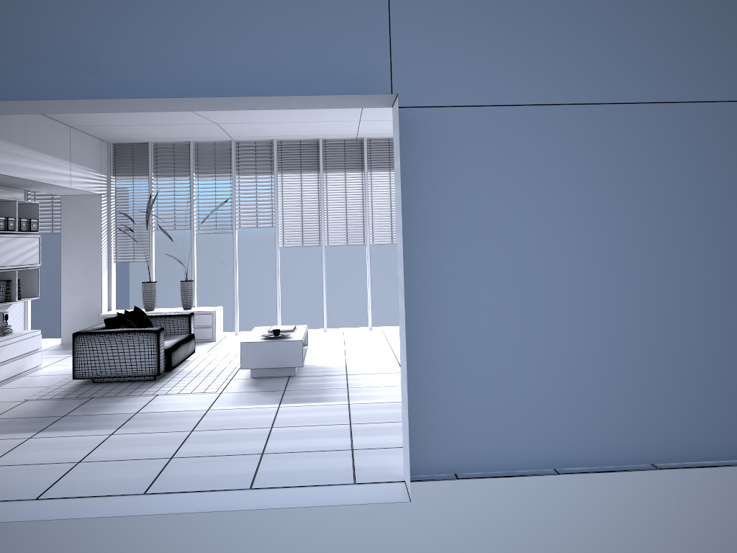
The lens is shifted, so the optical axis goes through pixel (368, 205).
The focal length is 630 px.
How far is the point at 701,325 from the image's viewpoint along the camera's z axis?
12.9 ft

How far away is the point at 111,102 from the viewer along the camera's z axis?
11.6 feet

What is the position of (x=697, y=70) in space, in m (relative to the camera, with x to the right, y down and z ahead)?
(2.08, -0.85, 4.01)

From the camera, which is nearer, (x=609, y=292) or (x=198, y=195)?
(x=609, y=292)

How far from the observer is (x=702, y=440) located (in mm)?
3884

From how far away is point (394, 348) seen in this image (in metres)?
8.21

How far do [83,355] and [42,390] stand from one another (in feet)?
1.60

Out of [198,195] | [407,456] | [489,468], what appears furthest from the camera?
[198,195]

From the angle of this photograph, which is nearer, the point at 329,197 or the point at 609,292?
the point at 609,292

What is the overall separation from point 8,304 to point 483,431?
6.10 metres

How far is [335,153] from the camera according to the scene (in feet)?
33.5

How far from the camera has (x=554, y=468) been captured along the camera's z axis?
3829mm

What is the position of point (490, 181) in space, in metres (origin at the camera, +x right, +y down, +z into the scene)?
(0.75, -0.15, 3.91)

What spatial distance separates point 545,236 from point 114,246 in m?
7.93

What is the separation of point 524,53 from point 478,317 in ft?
5.44

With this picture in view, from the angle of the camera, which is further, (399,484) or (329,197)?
(329,197)

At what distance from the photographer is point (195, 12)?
12.7ft

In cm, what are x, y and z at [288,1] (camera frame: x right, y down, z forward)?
(-49, -126, 391)

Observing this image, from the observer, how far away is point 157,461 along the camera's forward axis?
13.7 ft

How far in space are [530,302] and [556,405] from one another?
0.64 metres

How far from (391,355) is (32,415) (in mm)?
3922

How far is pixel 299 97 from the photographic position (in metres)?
3.56

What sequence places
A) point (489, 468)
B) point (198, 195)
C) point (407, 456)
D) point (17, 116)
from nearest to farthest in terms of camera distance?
point (407, 456) < point (489, 468) < point (17, 116) < point (198, 195)
